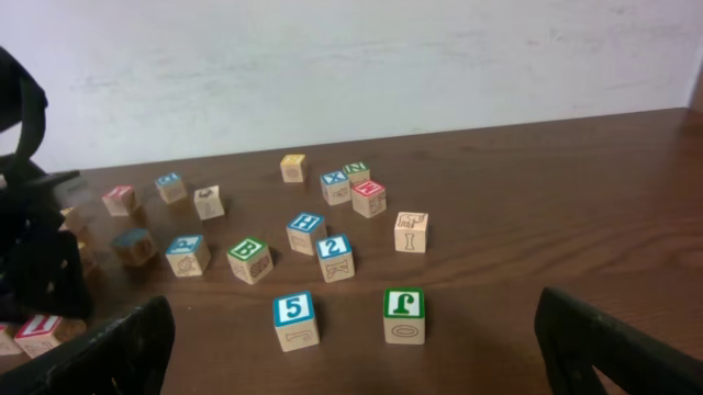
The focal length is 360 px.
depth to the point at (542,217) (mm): 388
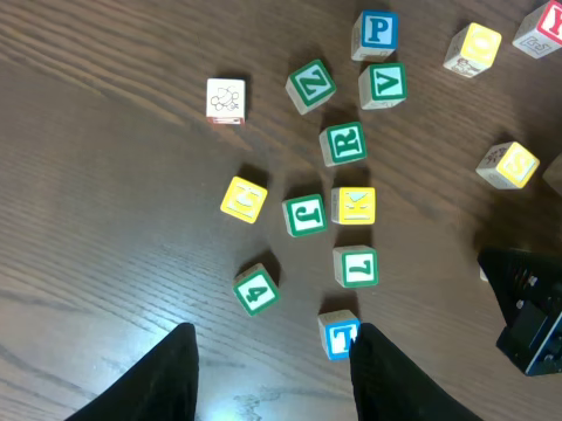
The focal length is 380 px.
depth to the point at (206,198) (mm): 332
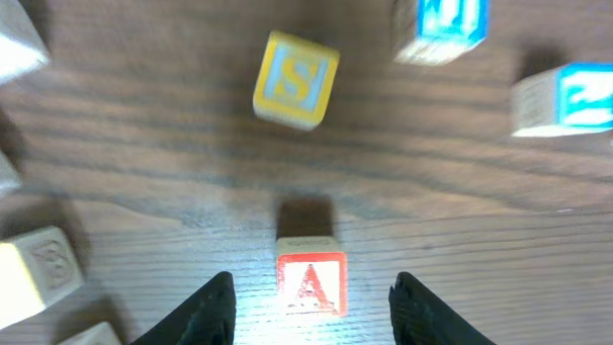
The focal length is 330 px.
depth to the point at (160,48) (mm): 158
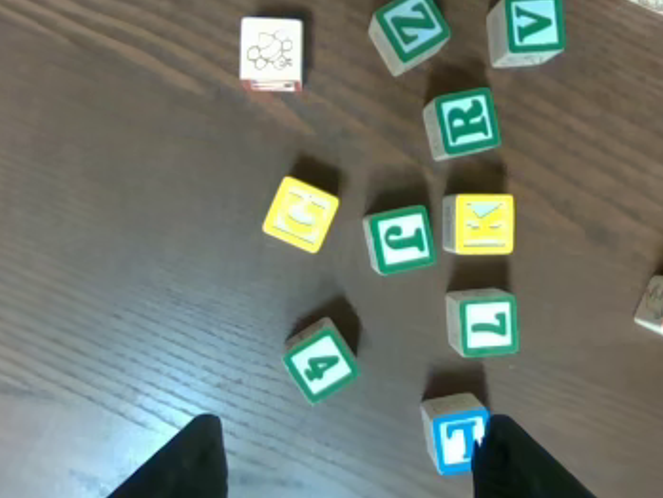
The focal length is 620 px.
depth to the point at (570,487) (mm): 71
